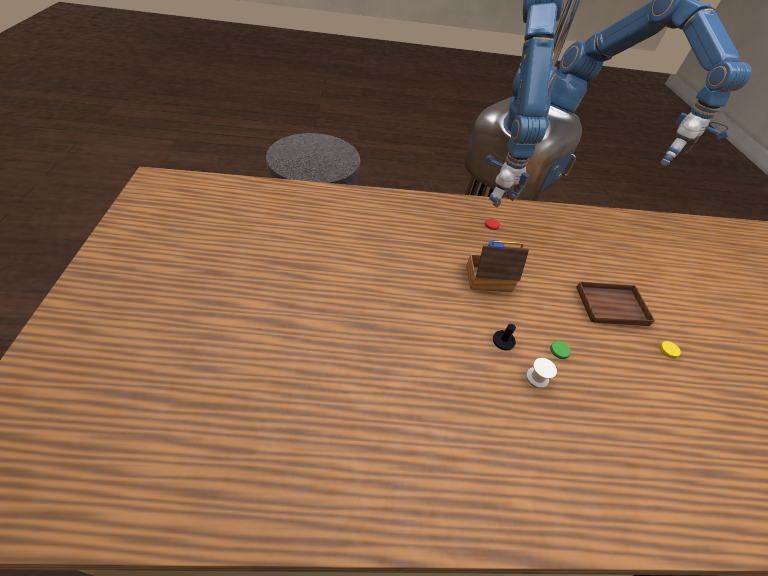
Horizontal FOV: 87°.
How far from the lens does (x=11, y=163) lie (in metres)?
2.668

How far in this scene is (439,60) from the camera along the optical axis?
186.96 inches

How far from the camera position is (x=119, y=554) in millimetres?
645

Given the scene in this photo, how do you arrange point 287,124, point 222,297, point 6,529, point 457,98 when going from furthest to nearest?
1. point 457,98
2. point 287,124
3. point 222,297
4. point 6,529

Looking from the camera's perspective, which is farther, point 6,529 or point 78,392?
point 78,392

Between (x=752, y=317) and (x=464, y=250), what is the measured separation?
83.8 centimetres

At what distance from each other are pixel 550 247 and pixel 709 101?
0.546 m

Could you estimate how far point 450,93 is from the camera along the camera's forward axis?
13.646 feet

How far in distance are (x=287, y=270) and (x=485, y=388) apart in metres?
0.586

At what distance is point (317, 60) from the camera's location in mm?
4361

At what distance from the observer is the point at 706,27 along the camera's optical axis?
3.562 feet

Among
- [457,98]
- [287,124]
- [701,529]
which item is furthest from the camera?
[457,98]

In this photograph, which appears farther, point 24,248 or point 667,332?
point 24,248

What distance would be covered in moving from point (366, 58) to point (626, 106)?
291.6 centimetres

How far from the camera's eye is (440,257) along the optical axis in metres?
1.184

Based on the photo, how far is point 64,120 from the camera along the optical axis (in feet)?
10.079

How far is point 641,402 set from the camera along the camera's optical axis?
3.059 ft

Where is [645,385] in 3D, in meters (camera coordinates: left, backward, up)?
(-0.624, -0.965, -0.233)

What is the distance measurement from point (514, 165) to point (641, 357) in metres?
0.597

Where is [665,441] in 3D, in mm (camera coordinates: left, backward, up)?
(-609, -874, -332)

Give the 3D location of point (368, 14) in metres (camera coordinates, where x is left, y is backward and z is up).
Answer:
(0.213, -5.564, 3.764)

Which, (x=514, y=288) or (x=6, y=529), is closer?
(x=6, y=529)

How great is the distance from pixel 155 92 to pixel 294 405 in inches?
148.08
